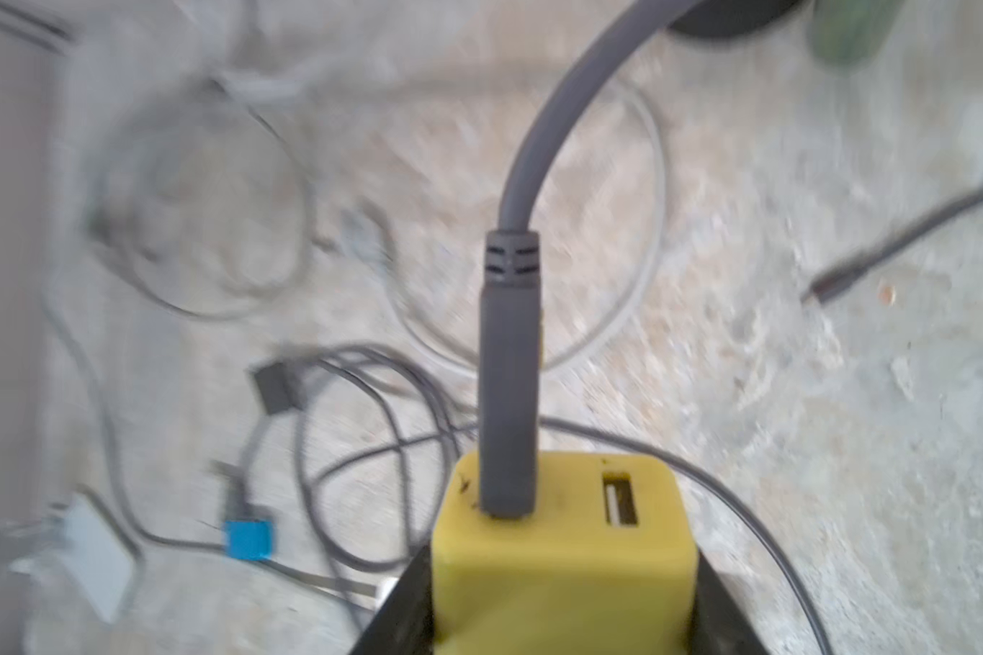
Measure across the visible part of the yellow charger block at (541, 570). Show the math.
Real size ≈ 4.0 cm
Opposite edges: (432, 570), (696, 570)
Size in the image = 696 - 432 = 264 px
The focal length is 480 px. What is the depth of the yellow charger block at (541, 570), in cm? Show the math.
Distance = focal length * real size / size in the image = 480 * 4.0 / 264 = 7.3 cm
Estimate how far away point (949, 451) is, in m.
0.25
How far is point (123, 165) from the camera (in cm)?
51.9
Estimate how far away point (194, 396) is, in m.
0.45
